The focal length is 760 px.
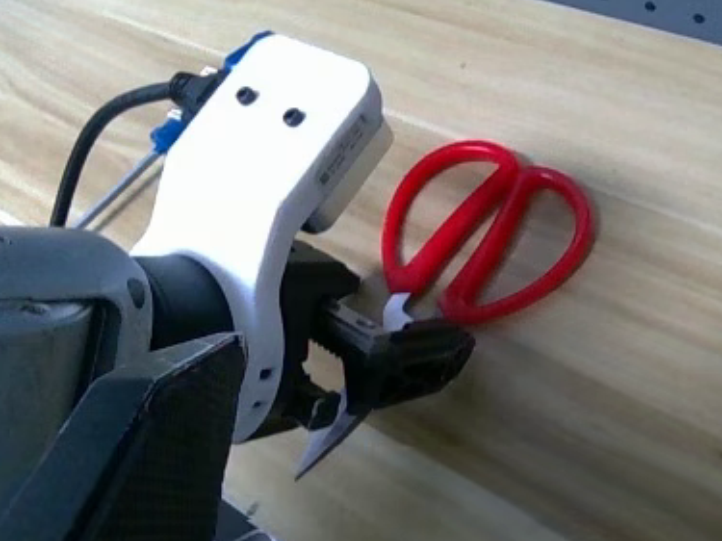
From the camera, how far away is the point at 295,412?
0.817 feet

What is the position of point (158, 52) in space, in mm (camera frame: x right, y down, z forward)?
(-119, -129, 460)

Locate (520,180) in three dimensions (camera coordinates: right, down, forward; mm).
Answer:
(69, -40, 325)

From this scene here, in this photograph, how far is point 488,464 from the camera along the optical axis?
27.0cm

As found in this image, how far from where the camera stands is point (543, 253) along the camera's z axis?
31.2cm

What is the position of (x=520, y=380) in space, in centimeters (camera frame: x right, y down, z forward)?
(6.1, 4.2, 28.3)

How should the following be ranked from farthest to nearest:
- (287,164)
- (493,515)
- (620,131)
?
(620,131)
(493,515)
(287,164)

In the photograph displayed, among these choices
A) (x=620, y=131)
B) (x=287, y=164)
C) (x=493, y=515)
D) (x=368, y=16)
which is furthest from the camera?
(x=368, y=16)

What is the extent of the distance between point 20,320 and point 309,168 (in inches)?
3.40

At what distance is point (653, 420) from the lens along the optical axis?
0.259m

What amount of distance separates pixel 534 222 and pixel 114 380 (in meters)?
0.262

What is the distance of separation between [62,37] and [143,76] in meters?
0.079

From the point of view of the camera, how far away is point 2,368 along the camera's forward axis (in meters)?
0.150

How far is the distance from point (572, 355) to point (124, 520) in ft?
0.781

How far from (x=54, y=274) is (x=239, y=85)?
0.279 ft

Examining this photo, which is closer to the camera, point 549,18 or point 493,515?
point 493,515

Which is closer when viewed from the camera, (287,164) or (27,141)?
(287,164)

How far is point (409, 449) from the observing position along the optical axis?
282 millimetres

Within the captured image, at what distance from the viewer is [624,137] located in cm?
33.2

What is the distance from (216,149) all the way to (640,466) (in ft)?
0.575

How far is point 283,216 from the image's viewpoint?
212mm

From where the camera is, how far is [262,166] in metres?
0.215

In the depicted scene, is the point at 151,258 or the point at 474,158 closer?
the point at 151,258
